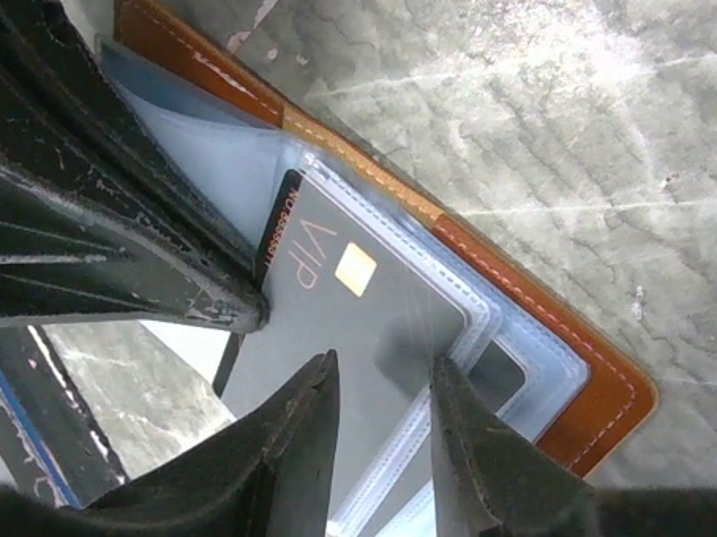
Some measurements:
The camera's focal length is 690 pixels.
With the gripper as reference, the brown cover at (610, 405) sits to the right.
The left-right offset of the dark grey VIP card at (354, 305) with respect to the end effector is 0.3 inches left.
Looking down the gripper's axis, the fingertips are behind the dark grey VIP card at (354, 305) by 0.8 inches.
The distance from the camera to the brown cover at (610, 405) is 5.5 inches.
